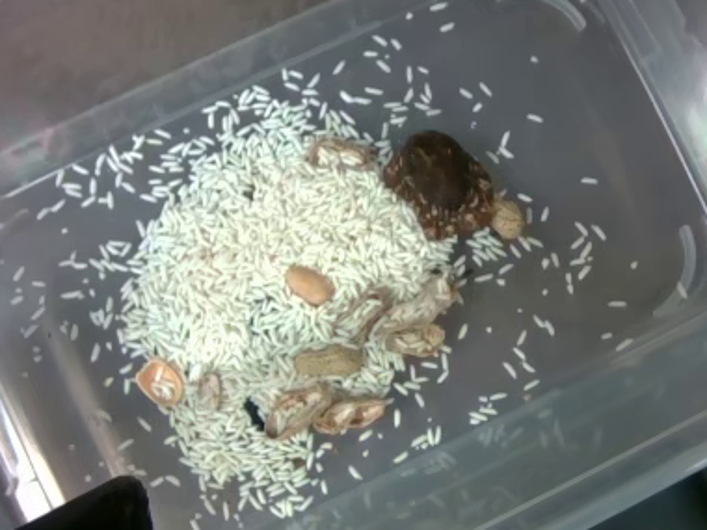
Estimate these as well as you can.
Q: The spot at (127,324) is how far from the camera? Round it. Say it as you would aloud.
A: twenty-four centimetres
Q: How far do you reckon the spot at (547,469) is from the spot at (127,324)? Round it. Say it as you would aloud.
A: seventeen centimetres
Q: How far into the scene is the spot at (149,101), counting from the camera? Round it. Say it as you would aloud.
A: twenty-five centimetres
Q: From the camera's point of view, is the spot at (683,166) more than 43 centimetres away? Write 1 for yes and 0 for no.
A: 0
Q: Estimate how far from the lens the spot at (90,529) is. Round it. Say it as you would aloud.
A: eight centimetres
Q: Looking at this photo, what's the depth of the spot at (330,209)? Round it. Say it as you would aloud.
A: twenty-four centimetres
